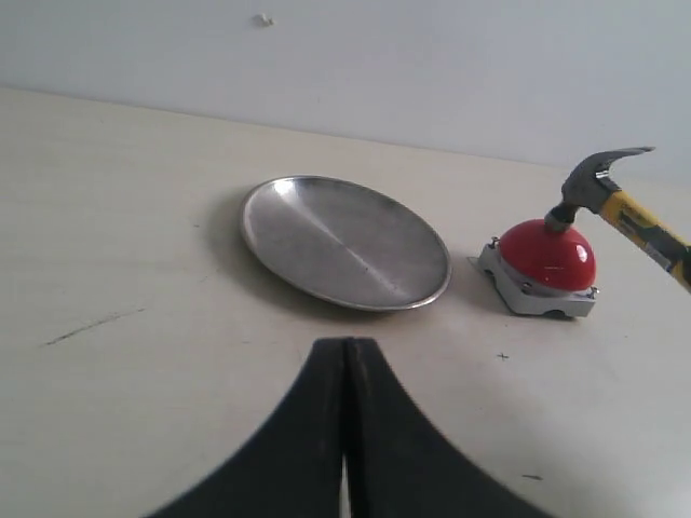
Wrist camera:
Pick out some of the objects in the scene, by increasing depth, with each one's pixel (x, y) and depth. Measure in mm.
- hammer with yellow handle: [590, 186], 424 mm
- red push button: [566, 261], 484 mm
- silver metal plate: [342, 243], 508 mm

